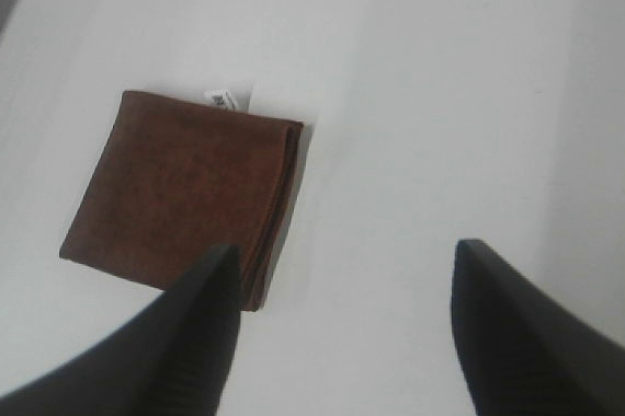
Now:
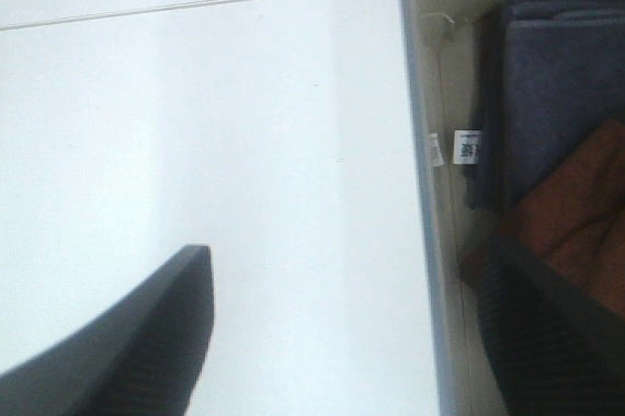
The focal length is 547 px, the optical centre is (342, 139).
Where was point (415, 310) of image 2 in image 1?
hidden
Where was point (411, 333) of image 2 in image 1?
hidden
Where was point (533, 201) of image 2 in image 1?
out of view
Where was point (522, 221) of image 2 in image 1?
out of view
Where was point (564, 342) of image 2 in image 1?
on the gripper
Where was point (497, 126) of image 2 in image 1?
out of view
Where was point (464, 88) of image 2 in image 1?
out of view
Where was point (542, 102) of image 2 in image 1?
out of view
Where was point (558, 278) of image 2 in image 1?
on the gripper
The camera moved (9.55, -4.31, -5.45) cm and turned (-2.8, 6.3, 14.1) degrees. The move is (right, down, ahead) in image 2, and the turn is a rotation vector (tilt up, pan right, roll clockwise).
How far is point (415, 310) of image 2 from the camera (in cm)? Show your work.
Match in image 1: hidden, so can't triangulate
Estimated depth: about 40.6 cm
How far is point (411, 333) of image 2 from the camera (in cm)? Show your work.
Match in image 1: hidden, so can't triangulate
Estimated depth: about 40.3 cm
